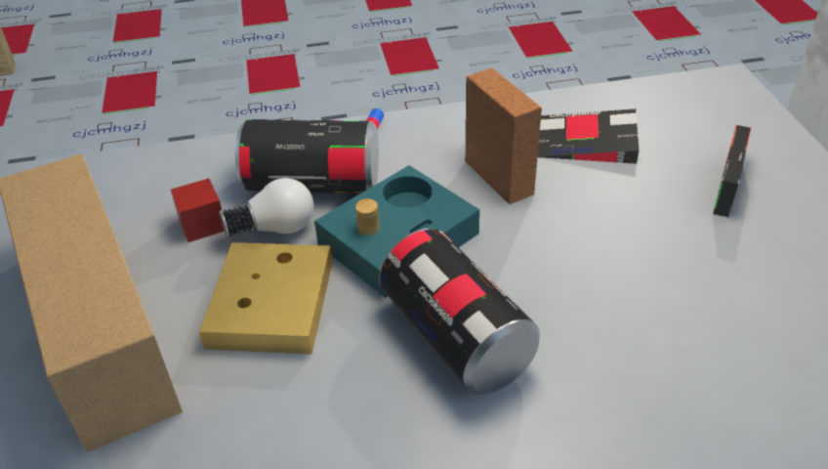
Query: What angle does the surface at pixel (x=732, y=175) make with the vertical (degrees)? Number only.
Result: 90
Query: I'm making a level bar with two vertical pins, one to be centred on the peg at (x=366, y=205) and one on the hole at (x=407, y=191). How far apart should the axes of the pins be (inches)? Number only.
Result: 2.2
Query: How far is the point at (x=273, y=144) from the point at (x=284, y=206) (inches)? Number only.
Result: 2.6
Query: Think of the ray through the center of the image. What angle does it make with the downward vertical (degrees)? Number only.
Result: 48
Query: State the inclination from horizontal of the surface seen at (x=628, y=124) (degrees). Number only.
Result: 9
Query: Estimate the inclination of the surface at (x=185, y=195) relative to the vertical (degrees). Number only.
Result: 90
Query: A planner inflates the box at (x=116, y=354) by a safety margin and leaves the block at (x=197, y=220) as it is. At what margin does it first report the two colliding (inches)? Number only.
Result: 2.2
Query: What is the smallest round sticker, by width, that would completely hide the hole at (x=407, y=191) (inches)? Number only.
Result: 1.7
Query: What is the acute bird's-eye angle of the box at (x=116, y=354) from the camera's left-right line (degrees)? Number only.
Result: 62
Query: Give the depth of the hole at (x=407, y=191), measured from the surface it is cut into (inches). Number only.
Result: 0.7
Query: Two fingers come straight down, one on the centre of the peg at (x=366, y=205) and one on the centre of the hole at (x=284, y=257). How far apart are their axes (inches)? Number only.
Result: 2.9
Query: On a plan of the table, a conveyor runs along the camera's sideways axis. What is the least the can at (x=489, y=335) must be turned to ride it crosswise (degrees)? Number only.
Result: 31
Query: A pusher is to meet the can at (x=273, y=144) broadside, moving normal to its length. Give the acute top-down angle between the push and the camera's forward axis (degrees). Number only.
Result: 4
